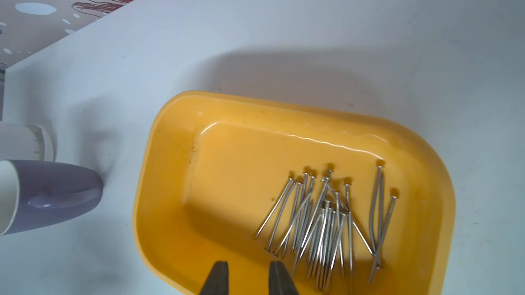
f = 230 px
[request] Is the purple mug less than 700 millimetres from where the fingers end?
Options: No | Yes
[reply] Yes
